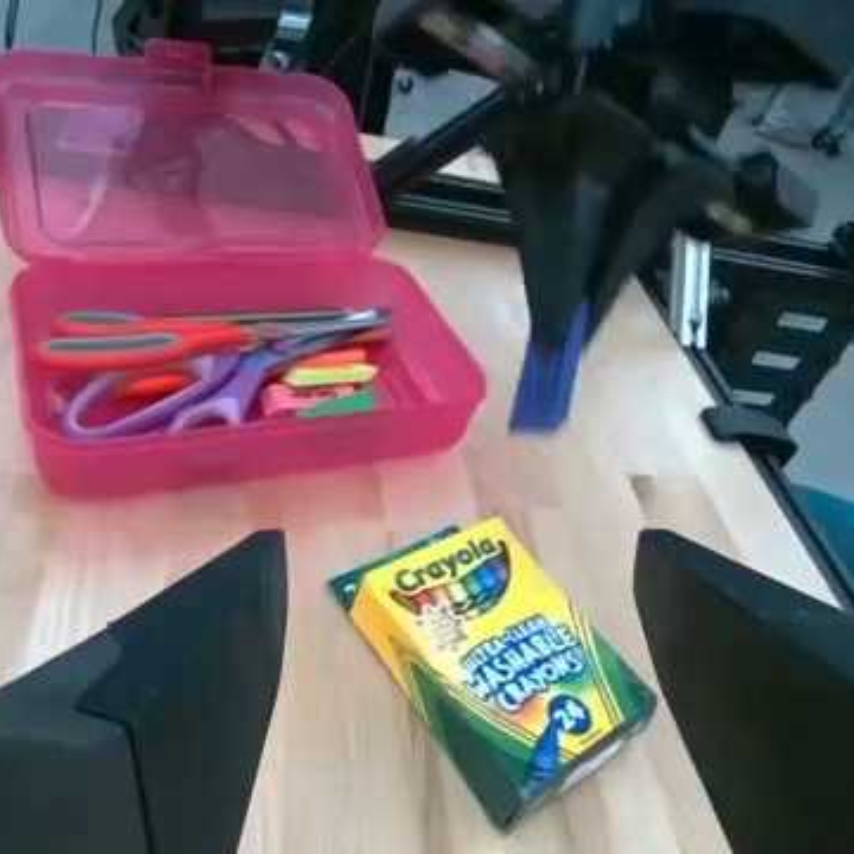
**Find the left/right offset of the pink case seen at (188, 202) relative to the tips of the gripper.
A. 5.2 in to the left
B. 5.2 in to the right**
A. 5.2 in to the left

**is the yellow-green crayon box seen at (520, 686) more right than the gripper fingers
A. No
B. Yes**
B. Yes

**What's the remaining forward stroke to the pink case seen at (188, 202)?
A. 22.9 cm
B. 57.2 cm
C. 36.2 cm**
C. 36.2 cm

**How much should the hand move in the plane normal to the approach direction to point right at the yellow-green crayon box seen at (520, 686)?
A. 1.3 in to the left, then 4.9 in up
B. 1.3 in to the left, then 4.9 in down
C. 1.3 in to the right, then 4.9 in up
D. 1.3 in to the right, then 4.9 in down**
D. 1.3 in to the right, then 4.9 in down

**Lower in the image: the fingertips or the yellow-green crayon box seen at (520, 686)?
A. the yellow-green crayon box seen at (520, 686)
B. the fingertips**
A. the yellow-green crayon box seen at (520, 686)

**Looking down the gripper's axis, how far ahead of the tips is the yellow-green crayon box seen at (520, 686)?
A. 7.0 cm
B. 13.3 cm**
B. 13.3 cm

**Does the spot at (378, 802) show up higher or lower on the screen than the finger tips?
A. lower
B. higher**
A. lower

